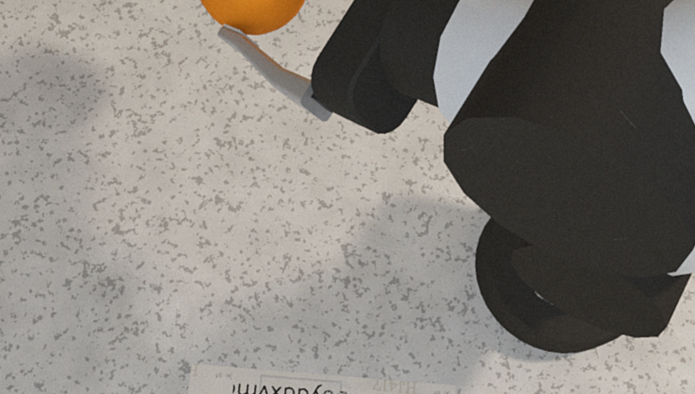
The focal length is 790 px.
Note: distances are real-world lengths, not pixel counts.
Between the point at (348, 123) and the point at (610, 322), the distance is 28.3 cm.
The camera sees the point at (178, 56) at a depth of 70.7 cm.
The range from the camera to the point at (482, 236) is 65.1 cm.
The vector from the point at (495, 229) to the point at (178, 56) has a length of 31.8 cm.
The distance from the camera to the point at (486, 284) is 63.1 cm.
